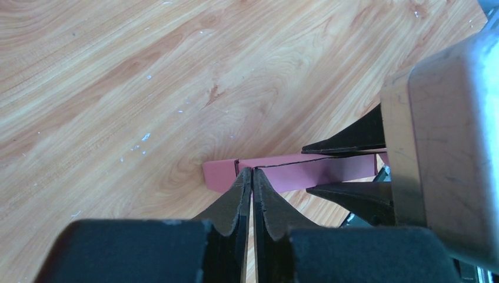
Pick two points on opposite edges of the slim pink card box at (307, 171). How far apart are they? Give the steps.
Physical size ~ 14.7 cm
Opposite edges: (205, 179), (376, 166)
Apparent size = sqrt((376 - 205)**2 + (179 - 166)**2) = 171 px
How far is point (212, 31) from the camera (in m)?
0.253
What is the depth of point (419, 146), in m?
0.051
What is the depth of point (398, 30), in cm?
36.4
